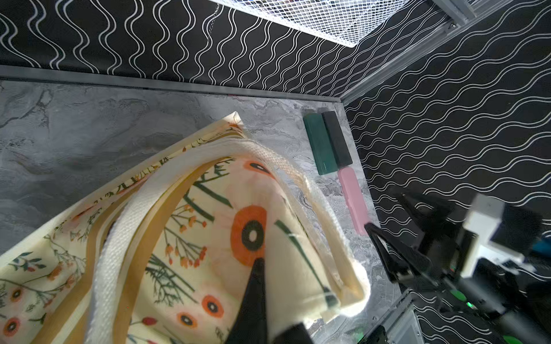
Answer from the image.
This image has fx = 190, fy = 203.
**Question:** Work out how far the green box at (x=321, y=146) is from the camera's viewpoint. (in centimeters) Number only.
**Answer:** 65.0

